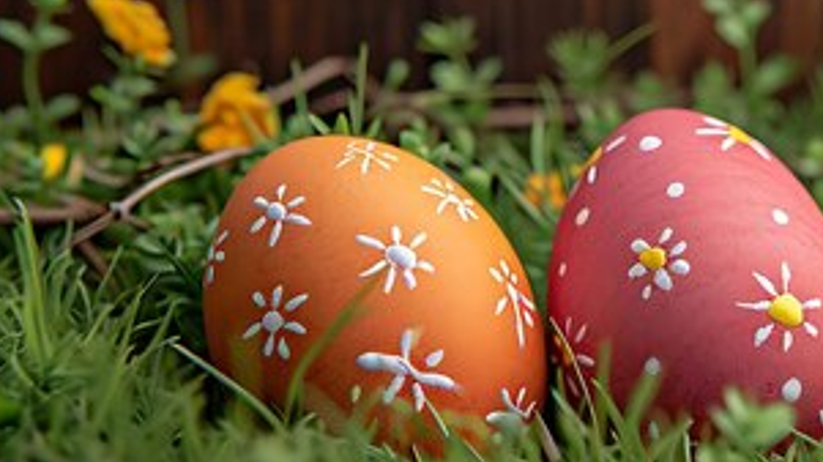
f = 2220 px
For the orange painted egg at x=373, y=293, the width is 4.3 cm.
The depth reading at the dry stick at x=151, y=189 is 39.8 cm.
